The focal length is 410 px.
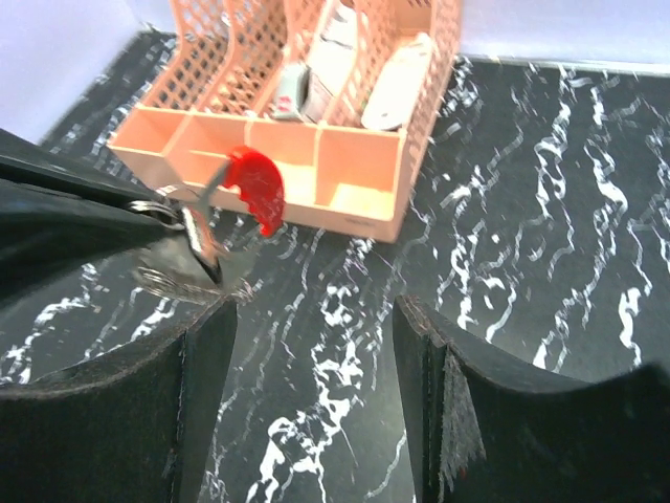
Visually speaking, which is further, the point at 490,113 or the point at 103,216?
the point at 490,113

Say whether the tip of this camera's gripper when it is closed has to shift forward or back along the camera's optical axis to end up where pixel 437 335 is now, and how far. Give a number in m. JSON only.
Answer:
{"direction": "back", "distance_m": 0.050}

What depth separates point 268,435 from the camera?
0.353 m

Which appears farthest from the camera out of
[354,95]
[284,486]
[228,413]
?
[354,95]

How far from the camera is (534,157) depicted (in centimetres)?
43.5

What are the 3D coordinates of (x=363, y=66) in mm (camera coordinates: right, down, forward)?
(32, -214, 466)

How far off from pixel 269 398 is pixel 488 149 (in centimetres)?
34.5

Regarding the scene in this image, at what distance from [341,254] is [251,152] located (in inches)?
9.55

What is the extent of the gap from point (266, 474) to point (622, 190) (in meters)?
0.418

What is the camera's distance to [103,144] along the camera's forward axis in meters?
0.606

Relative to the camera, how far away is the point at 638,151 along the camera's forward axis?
1.349 ft

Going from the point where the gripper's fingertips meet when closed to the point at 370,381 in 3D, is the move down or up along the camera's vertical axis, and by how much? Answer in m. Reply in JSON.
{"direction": "down", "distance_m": 0.093}

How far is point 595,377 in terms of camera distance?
1.056ft

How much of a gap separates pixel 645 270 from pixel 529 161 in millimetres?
152

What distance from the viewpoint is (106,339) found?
437mm

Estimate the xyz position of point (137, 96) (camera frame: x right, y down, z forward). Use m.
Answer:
(-0.314, -0.251, 0.647)

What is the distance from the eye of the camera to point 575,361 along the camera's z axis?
1.085ft

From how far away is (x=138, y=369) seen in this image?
78 millimetres

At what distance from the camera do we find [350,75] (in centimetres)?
43.5

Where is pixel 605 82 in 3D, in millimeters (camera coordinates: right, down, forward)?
(307, -197, 464)

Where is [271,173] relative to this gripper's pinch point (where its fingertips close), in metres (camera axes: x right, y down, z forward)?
(-0.025, -0.059, 0.063)

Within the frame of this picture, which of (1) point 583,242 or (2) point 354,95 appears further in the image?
(2) point 354,95

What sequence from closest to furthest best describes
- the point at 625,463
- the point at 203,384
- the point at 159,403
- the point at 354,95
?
1. the point at 625,463
2. the point at 159,403
3. the point at 203,384
4. the point at 354,95

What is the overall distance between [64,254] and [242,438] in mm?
271

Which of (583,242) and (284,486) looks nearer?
(284,486)

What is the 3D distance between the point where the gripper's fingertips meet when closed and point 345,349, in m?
0.238

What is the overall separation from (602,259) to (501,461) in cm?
37.2
